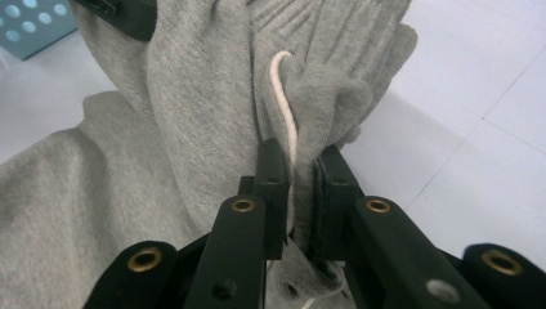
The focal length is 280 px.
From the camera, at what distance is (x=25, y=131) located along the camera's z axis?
8.54 inches

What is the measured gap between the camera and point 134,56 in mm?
129

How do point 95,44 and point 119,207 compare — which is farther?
point 119,207

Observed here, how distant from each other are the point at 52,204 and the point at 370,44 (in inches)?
7.88

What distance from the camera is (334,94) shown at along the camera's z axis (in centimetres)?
8.3

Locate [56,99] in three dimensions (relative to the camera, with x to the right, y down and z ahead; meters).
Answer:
(-0.179, -0.045, 0.230)

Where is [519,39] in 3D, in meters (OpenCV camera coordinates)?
(0.187, -0.087, 0.211)

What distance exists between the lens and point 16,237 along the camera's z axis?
16.9cm

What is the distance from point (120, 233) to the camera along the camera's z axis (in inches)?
6.43

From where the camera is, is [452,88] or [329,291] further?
[452,88]

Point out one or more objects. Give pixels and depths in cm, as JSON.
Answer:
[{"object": "grey garment", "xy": [193, 110], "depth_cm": 9.8}, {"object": "white drawstring", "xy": [286, 103], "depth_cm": 8.9}]

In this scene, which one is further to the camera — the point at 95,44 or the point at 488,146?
the point at 488,146

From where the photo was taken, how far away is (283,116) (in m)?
0.088

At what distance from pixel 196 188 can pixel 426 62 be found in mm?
197

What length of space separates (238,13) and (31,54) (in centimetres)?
26.9

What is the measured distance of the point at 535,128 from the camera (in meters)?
0.176

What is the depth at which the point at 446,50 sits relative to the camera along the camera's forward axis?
21.2 centimetres

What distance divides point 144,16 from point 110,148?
4.42 inches
